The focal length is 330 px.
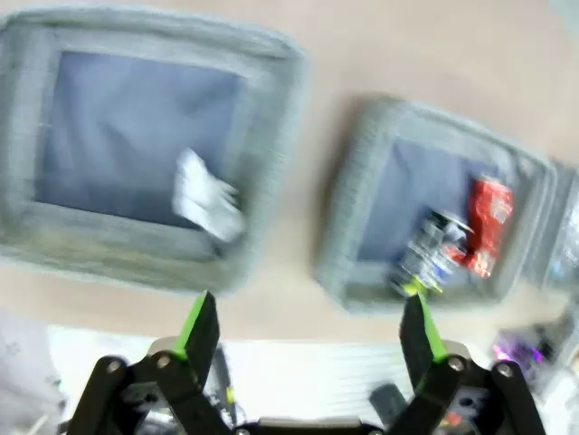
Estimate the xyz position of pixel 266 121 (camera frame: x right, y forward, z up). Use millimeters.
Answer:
(-25, 287, 90)

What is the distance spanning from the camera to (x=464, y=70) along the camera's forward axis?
1.118 feet

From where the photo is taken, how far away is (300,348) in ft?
2.012

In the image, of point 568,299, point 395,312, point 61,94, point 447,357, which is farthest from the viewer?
point 568,299

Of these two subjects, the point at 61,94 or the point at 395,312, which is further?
the point at 395,312

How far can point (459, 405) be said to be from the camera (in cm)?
8.5

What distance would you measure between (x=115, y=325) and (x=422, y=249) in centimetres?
38.8

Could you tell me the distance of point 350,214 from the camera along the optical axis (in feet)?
0.977

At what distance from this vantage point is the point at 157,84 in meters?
0.275

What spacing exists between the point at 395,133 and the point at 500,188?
15.6cm

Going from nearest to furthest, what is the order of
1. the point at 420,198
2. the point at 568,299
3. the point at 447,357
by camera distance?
the point at 447,357, the point at 420,198, the point at 568,299

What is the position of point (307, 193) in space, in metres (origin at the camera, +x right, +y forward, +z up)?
(0.014, 0.351, 0.031)

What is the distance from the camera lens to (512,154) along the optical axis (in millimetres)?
375

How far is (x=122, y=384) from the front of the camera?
0.273 feet

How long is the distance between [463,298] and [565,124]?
36.3 cm

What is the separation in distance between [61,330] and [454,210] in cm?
67.2

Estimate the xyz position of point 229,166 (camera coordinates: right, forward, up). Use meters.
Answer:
(-0.064, 0.316, 0.055)

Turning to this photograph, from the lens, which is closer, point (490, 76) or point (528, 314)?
point (490, 76)

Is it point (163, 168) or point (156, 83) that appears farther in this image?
point (163, 168)

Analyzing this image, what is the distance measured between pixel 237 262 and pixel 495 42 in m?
0.425

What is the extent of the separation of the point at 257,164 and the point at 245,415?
604mm

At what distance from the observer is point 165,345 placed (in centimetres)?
10.2

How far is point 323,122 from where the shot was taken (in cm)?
32.9
